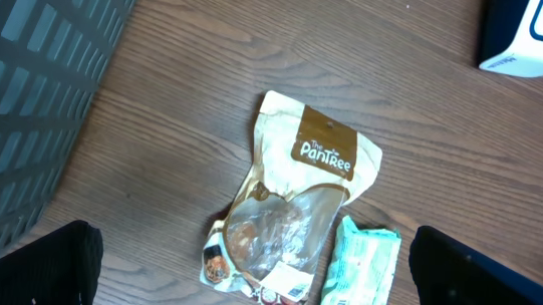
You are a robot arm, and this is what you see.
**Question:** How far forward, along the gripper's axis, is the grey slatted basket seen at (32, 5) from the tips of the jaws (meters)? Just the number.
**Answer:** 0.104

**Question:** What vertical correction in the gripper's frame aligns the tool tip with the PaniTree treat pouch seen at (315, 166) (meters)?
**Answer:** 0.111 down

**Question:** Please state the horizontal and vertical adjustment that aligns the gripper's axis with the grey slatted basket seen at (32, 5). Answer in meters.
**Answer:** 0.112 left; 0.055 up

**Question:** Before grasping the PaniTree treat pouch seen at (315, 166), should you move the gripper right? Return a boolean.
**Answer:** True

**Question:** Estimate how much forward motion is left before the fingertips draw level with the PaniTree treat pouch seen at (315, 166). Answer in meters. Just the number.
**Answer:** 0.209

